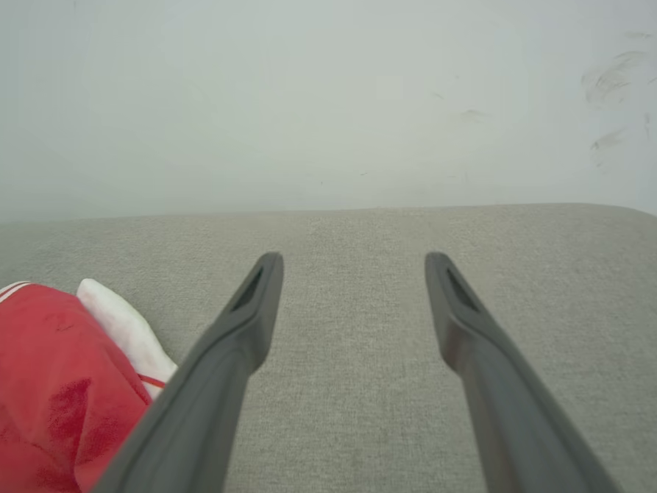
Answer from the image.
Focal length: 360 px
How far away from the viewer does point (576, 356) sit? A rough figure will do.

231 mm.

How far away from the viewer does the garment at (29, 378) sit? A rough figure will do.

211 mm.

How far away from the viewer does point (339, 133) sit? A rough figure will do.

548 mm.

